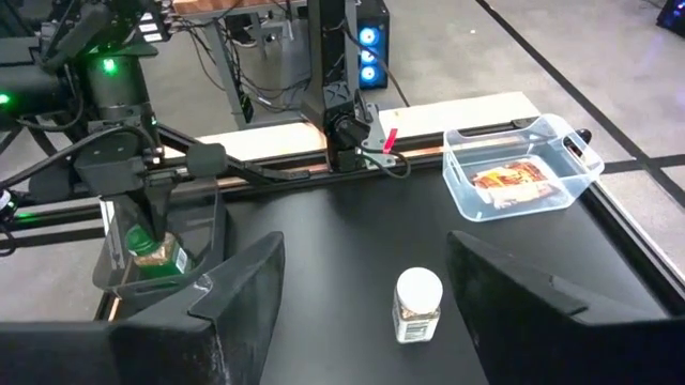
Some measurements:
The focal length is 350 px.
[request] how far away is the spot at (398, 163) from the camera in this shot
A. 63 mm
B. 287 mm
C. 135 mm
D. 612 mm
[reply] D.
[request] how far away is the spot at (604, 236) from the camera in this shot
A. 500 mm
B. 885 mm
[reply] A.
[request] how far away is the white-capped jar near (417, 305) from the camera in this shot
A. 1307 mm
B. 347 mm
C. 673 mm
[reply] B.
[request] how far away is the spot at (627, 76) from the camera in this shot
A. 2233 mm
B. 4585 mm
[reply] A.
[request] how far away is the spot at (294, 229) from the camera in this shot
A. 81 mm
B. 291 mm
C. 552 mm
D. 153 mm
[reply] C.
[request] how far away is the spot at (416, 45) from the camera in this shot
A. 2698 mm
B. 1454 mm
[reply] A.
